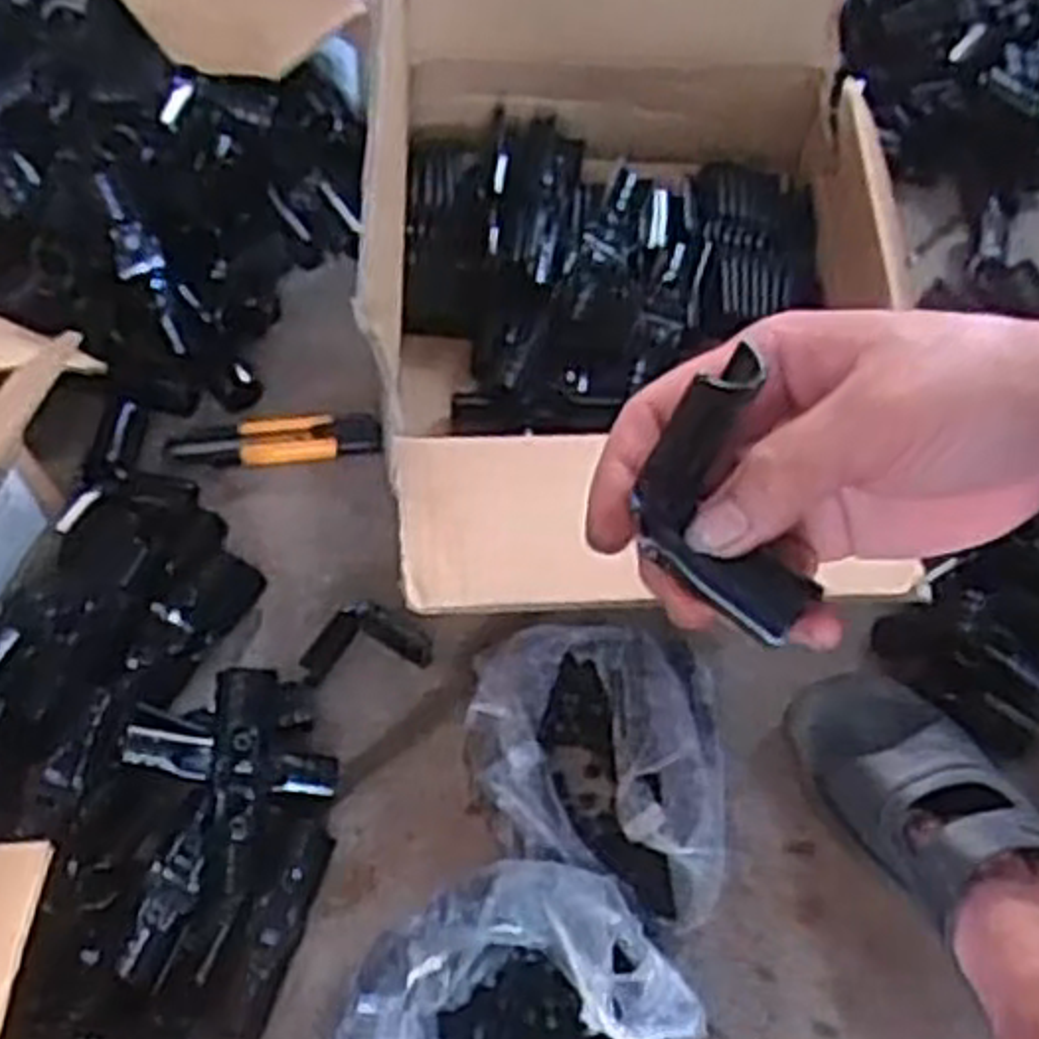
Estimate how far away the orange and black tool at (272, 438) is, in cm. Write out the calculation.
Opposite edges: (165, 448), (383, 435)
Physical size across the view ≈ 15.6 cm
Apparent size = sqrt((383 - 165)^2 + (448 - 435)^2) = 218 px
Focal length ≈ 1300 px
Depth = focal length * physical size / apparent size = 1300 * 15.6 / 218 = 93.0 cm
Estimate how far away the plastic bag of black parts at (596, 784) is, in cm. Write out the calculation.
Opposite edges: (650, 630), (650, 928)
Physical size across the view ≈ 18.7 cm
Apparent size = 928 - 630 = 298 px
Depth = focal length * physical size / apparent size = 1300 * 18.7 / 298 = 81.6 cm
